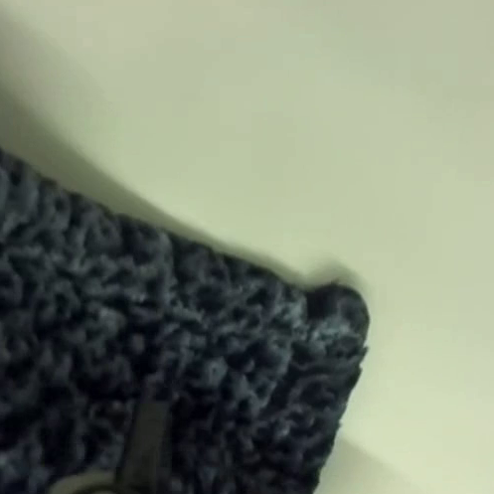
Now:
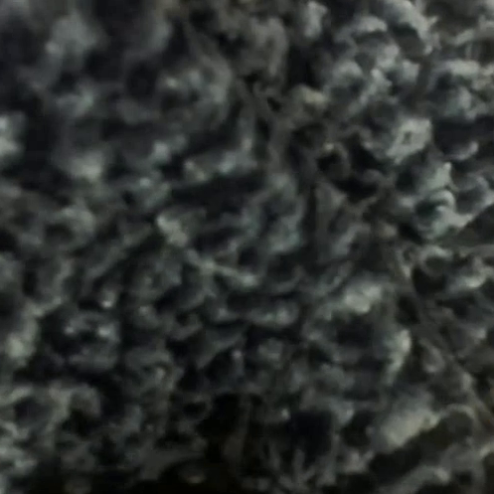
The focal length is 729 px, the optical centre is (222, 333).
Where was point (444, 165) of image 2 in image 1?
[242, 377]
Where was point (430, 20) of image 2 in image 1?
[202, 310]
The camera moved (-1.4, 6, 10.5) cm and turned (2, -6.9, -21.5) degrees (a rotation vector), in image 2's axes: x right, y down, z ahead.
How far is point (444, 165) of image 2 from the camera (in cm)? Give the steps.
Same point in image 1: (242, 377)
Lens distortion: small
With the camera's turn undone = (242, 377) rotated by (-2, 6.9, 21.5) degrees = (306, 423)
Parallax in y = 423 - 165 = 258 px
Pixels from centre = 423 - 333 = 90 px
Depth = (focal length · move down - pixels from centre · move ahead) / parallax = (729 · 6 - 90 · 10.5) / 258 = (4374 - 945) / 258 = 3429 / 258 = 13.3 cm
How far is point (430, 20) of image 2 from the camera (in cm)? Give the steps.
Same point in image 1: (202, 310)
Lens distortion: small
With the camera's turn undone = (202, 310) rotated by (-2, 6.9, 21.5) degrees = (293, 345)
Parallax in y = 345 - 20 = 325 px
Pixels from centre = 345 - 333 = 12 px
Depth = (focal length · move down - pixels from centre · move ahead) / parallax = (729 · 6 - 12 · 10.5) / 325 = (4374 - 126) / 325 = 4248 / 325 = 13.1 cm
